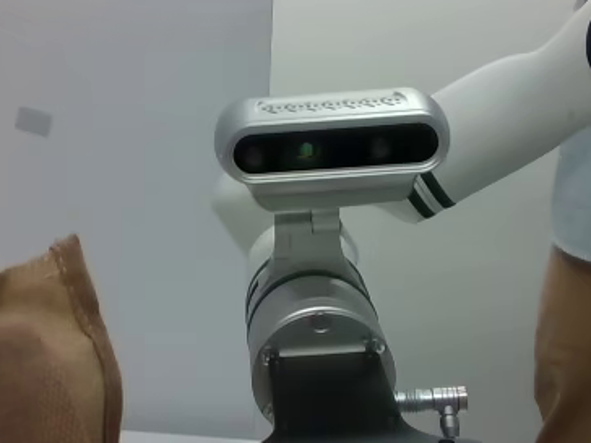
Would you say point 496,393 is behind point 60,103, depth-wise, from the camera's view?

Yep

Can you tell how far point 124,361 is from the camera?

Roughly 88.0 cm

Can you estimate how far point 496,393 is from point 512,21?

Roughly 78.0 cm

